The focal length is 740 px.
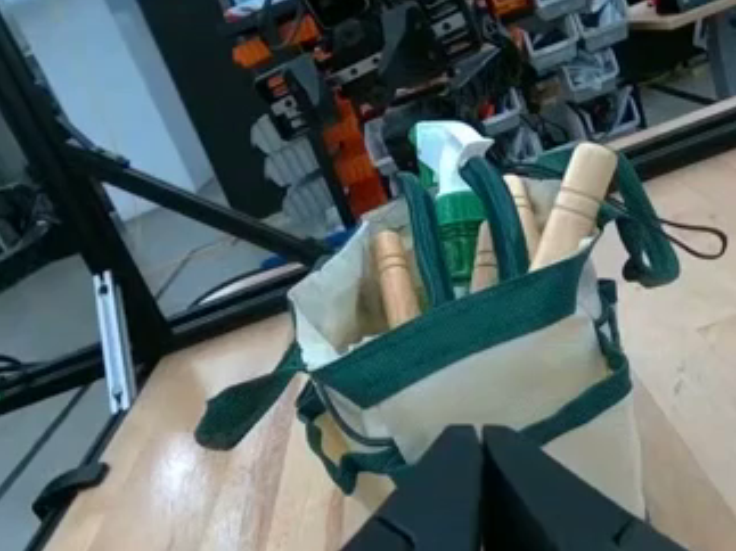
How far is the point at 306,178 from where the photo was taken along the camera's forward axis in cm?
289.6

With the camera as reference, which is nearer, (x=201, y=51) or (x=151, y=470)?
(x=151, y=470)

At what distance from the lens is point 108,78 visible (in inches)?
212.03

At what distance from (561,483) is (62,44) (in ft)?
19.359

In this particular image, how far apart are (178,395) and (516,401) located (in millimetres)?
496

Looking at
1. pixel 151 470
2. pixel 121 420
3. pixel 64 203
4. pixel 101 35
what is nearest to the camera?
pixel 151 470

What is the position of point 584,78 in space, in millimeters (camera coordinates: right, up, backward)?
(658, 595, -2243)

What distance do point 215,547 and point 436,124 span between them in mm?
279

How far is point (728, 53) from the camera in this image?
7.876ft

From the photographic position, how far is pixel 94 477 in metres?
0.575

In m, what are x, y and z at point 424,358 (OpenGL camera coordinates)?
(0.019, -0.028, -0.247)

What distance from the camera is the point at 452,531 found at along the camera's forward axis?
0.226 ft

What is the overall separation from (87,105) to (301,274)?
5117 mm

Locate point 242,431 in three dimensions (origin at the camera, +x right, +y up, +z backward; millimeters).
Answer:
(-49, -62, -290)

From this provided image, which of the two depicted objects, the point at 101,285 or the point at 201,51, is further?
the point at 201,51

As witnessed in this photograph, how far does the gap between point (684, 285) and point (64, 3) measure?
5.613 meters

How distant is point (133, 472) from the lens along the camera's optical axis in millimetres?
570

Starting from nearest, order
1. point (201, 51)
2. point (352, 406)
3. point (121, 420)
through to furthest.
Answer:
point (352, 406) < point (121, 420) < point (201, 51)

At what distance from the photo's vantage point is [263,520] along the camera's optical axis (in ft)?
1.449

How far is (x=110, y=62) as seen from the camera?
5.364 metres

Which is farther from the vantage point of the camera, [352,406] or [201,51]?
[201,51]

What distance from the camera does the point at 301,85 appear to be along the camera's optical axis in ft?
1.923

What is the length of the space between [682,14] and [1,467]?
9.509ft
